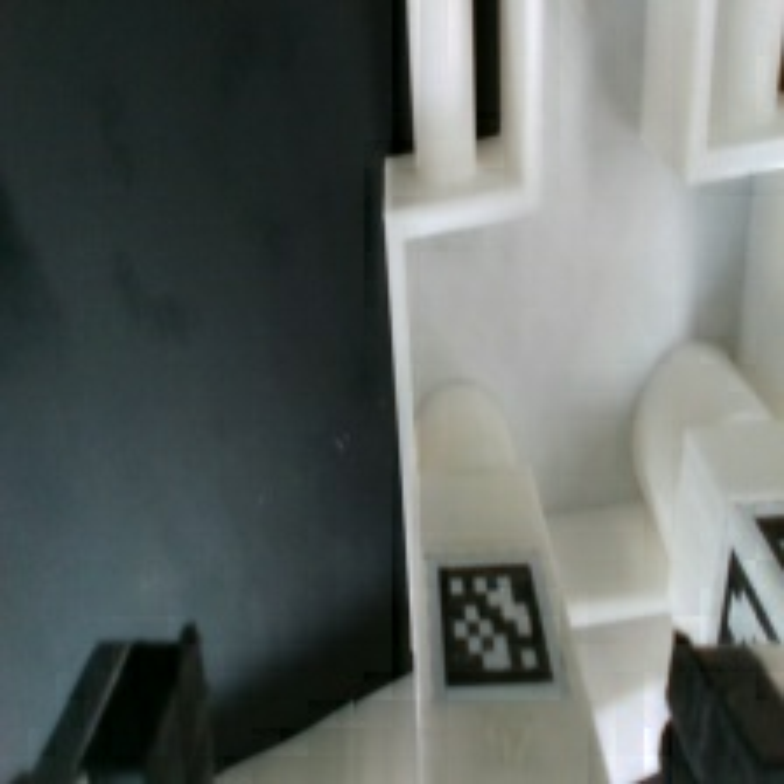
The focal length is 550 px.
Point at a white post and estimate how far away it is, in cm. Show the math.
Location: (446, 36)
Endpoints: (414, 92), (474, 92)
Apparent size = 474 - 414 = 60 px
Actual size ≈ 1.4 cm
Depth = focal length · actual size / apparent size = 550 · 1.4 / 60 = 12.8 cm
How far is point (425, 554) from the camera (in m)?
0.122
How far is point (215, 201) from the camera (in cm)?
15.1
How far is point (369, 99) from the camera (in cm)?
14.5
